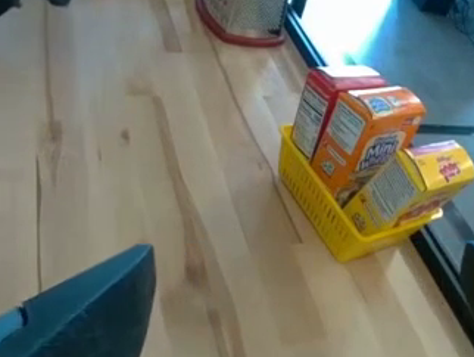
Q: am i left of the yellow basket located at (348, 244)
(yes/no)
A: Yes
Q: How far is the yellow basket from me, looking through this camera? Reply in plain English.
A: Close to 43.8 cm.
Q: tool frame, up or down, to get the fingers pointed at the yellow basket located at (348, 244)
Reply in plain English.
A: Move the gripper down.
